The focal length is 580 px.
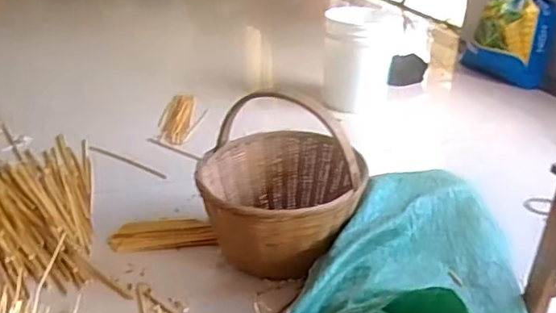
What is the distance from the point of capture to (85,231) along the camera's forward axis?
1.58 meters

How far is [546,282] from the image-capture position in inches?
44.26

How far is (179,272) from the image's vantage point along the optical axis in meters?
1.43

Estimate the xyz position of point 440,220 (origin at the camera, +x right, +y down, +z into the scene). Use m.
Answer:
(0.386, 0.152, 1.374)

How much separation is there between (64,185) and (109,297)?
22.93 inches

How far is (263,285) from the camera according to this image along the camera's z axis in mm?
1406

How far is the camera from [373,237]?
4.344 feet

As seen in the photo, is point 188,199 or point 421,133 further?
point 421,133

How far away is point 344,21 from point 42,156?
4.140ft

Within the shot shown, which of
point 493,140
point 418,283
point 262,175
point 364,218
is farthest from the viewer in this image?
point 493,140

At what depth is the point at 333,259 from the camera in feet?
4.22

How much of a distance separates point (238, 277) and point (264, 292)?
0.266ft

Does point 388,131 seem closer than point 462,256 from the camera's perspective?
No

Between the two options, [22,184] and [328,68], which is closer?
[22,184]

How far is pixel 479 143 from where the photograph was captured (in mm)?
2450

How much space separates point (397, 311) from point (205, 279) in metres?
0.56

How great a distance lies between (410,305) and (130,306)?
25.91 inches

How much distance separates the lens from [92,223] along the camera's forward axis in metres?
1.62

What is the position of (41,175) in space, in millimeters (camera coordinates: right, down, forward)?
(-760, 61, 1842)

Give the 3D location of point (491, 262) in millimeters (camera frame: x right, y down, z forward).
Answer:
(454, 225, 1230)

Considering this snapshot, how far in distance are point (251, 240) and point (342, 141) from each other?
332mm

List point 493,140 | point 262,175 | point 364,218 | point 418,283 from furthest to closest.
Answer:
point 493,140, point 262,175, point 364,218, point 418,283

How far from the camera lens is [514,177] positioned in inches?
83.04
